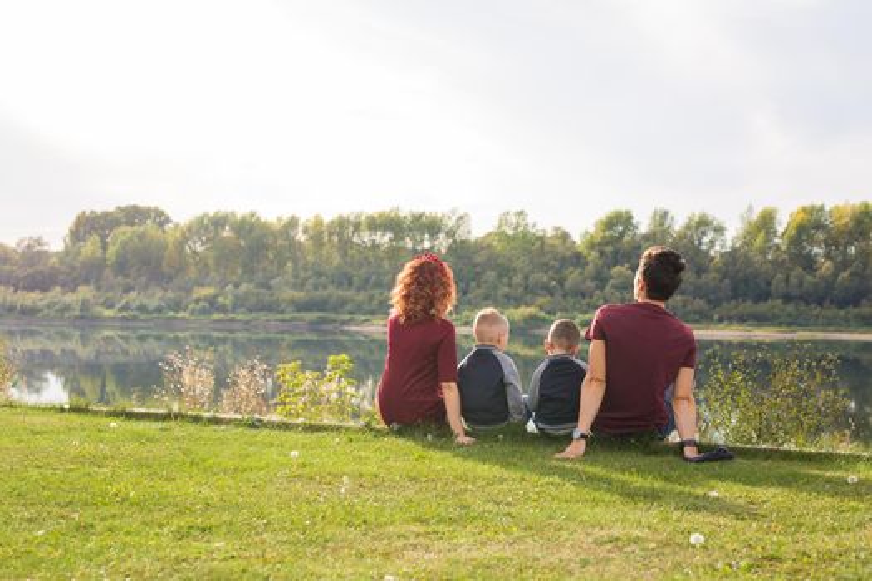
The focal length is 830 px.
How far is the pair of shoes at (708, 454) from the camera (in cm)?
589.1
